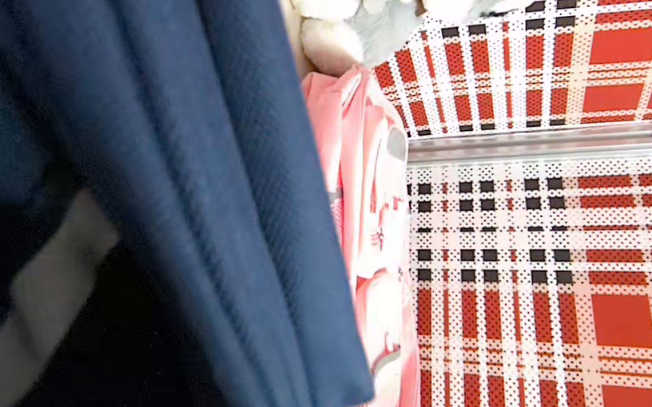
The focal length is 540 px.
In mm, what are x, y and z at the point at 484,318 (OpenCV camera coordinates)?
(235, 158, 849)

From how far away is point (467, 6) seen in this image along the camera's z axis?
0.495m

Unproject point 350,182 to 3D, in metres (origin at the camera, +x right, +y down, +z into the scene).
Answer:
(0.019, -0.019, 0.473)

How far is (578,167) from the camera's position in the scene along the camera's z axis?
876mm

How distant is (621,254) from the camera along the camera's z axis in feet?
2.701

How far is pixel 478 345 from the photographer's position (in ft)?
2.752

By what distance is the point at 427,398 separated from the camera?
2.746ft

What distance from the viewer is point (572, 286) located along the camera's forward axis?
82.9 cm

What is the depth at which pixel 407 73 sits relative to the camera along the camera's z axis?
2.572ft

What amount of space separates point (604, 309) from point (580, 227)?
0.374ft

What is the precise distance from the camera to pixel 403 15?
1.676 feet

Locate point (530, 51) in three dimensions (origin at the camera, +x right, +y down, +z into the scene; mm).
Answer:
(265, -189, 713)

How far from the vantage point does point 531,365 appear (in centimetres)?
81.2
